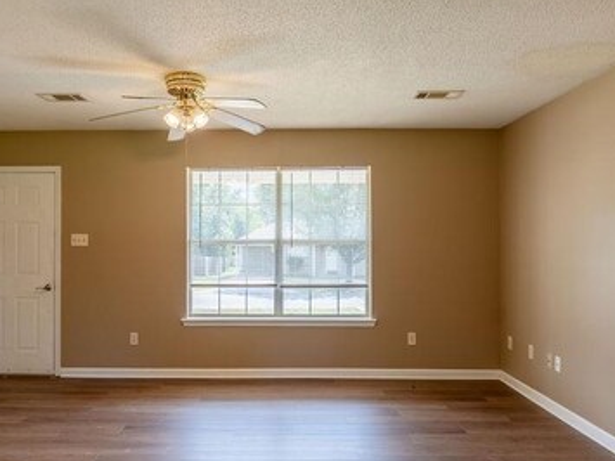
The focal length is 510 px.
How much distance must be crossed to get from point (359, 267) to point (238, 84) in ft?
7.80

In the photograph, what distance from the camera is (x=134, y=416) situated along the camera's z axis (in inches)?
152

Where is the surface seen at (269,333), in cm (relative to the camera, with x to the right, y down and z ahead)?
(-40, 104, 508)

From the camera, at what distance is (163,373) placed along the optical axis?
16.3 feet

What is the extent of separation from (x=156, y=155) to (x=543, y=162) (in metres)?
3.56

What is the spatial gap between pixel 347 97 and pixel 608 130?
5.96 ft

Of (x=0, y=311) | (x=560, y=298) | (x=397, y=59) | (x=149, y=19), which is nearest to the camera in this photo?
(x=149, y=19)

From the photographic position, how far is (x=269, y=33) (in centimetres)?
278

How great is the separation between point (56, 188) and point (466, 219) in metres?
4.15

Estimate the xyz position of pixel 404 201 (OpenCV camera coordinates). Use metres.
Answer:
(0.96, -0.29, 5.17)

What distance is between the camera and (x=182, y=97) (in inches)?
129

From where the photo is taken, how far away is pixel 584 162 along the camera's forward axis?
12.5ft

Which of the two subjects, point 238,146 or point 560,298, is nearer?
point 560,298

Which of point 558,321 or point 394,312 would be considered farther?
point 394,312

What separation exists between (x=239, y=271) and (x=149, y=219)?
1051 millimetres

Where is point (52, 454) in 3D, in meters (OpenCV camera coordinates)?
(-1.65, 1.45, 3.14)

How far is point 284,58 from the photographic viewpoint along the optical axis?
3149 mm

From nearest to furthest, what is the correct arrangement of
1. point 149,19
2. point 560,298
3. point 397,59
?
point 149,19 → point 397,59 → point 560,298

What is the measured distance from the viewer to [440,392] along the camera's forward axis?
15.3 feet

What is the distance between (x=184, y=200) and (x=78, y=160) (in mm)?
1146

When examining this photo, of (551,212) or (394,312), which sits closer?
(551,212)

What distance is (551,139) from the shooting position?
14.0ft

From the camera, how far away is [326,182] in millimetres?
5229
